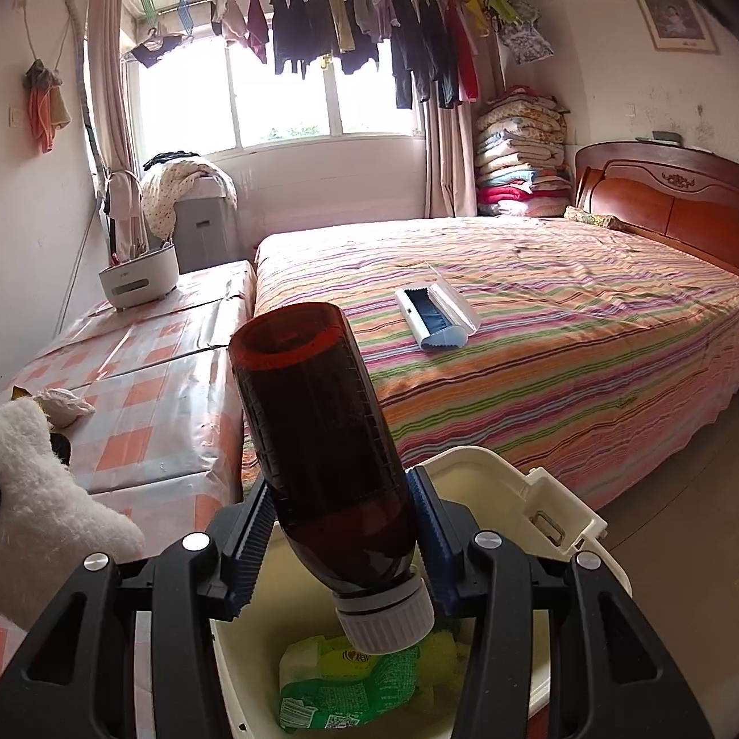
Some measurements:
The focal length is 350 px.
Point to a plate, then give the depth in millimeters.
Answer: not in this picture
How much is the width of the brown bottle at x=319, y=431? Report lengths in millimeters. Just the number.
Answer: 39
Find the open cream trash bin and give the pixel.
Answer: x=489, y=471
